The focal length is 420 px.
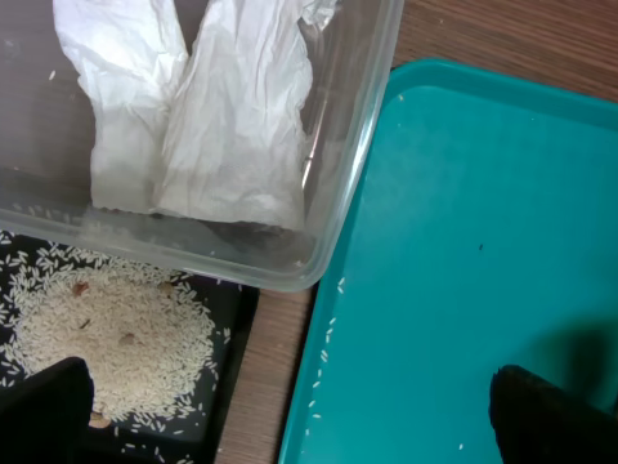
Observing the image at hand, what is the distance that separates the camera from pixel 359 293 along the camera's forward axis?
30.5 cm

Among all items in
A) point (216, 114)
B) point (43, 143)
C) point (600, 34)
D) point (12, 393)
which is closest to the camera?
point (12, 393)

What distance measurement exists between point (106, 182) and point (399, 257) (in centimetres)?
20.4

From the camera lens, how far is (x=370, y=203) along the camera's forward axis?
297 millimetres

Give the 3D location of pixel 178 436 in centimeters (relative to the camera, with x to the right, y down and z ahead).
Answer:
(-9.7, 15.2, 30.6)

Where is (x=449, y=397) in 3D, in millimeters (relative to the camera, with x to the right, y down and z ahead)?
(108, 127, 323)

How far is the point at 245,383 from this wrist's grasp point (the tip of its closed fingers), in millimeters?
231

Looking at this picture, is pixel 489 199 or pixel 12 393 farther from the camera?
pixel 489 199

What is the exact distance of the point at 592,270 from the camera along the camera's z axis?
32.0 cm

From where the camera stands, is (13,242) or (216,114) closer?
(216,114)

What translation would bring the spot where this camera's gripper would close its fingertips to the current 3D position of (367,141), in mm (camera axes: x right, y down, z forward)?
(31, -76, 98)

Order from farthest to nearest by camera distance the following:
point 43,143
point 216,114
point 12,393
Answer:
point 43,143, point 216,114, point 12,393

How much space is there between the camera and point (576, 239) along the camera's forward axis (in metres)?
0.315

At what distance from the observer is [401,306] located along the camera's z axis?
30.9 centimetres

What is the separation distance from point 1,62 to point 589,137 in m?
0.401

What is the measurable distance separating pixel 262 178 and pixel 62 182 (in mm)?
137

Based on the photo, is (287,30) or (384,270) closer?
(287,30)

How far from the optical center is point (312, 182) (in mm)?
272

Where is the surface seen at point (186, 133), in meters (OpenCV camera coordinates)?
(-0.069, -0.055, 0.231)

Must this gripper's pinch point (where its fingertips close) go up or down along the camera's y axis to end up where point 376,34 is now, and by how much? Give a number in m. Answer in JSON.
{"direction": "up", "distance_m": 0.122}

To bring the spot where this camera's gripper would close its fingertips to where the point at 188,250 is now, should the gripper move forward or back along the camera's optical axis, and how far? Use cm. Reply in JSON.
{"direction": "forward", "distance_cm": 10.7}

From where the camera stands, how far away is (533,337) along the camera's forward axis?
323mm

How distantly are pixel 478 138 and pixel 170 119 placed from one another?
0.207 meters

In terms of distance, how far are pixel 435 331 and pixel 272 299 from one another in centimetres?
12.4

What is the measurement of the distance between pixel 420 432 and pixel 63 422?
301 millimetres

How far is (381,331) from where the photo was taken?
0.311 meters

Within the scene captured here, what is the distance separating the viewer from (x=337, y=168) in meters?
0.201
